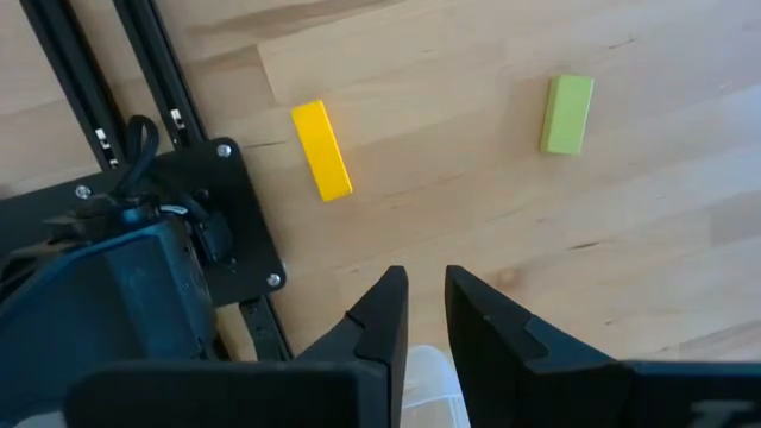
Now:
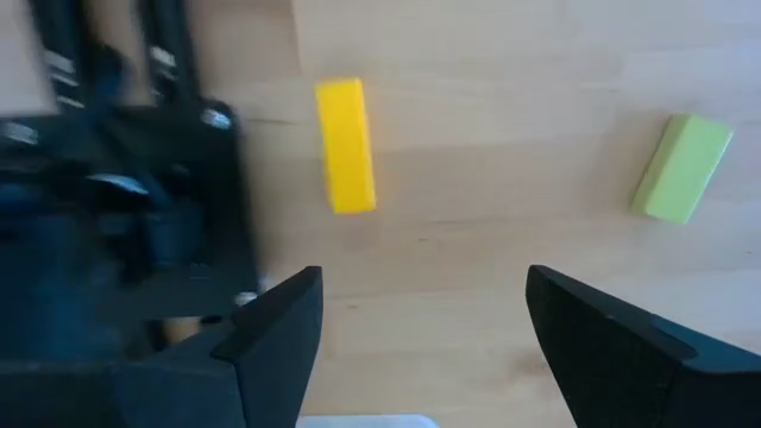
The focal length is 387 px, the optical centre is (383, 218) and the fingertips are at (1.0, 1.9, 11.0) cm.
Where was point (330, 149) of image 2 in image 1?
[310, 156]
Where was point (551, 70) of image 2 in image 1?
[456, 62]
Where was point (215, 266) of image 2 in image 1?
[247, 258]
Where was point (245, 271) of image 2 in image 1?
[271, 259]
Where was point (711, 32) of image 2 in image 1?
[561, 14]
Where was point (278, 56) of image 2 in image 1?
[257, 95]
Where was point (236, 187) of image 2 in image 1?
[250, 196]
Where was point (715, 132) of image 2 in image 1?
[579, 84]
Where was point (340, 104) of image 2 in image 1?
[311, 121]
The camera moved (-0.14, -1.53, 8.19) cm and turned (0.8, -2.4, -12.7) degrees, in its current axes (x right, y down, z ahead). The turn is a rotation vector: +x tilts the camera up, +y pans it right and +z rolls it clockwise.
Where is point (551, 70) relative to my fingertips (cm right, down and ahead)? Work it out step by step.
Match in image 1: (456, 62)
Lens distortion: small
With the camera's turn undone = (456, 62) rotated by (-0.8, 2.4, 12.7) degrees = (505, 88)
Disparity in x = 505 - 551 = -46 px
Pixels from centre = 505 - 383 = 122 px
Depth = (focal length * move right - pixels from centre * move ahead) / disparity = (387 * (-0.14) - 122 * 8.19) / (-46) = (-54.18 - 999.18) / (-46) = -1053.36 / (-46) = 22.9 cm
Right of the camera = (x - centre x) * depth / focal length = (551 - 383) * 22.9 / 387 = 9.9 cm
Down from the camera = (y - centre y) * depth / focal length = (70 - 218) * 22.9 / 387 = -8.8 cm
Offset = (right, down, depth) - fingertips = (9.9, -8.8, 22.9) - (1.0, 1.9, 11.0) = (8.9, -10.7, 11.9) cm
Between the fingers? no
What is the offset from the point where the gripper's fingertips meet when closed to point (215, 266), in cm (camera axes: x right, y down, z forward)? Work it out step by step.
Match in image 1: (247, 258)
Lens distortion: small
With the camera's turn undone = (247, 258) rotated by (-0.8, 2.4, 12.7) degrees = (259, 234)
Disparity in x = 259 - 215 = 44 px
Pixels from centre = 259 - 383 = -124 px
Depth = (focal length * move right - pixels from centre * move ahead) / disparity = (387 * (-0.14) - (-124) * 8.19) / 44 = (-54.18 - (-1015.56)) / 44 = 961.38 / 44 = 21.8 cm
Right of the camera = (x - centre x) * depth / focal length = (215 - 383) * 21.8 / 387 = -9.5 cm
Down from the camera = (y - centre y) * depth / focal length = (266 - 218) * 21.8 / 387 = 2.7 cm
Offset = (right, down, depth) - fingertips = (-9.5, 2.7, 21.8) - (1.0, 1.9, 11.0) = (-10.5, 0.8, 10.8) cm
Between the fingers? no
